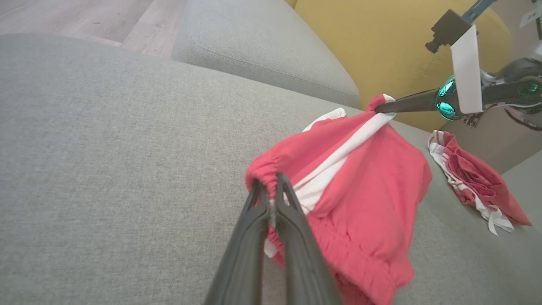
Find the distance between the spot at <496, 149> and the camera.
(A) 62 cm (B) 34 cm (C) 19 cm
A

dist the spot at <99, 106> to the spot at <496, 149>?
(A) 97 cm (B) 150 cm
A

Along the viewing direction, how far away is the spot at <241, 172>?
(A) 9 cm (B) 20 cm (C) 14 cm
B

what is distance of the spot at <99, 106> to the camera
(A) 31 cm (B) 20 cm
B

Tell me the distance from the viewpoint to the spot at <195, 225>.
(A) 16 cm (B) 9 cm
A

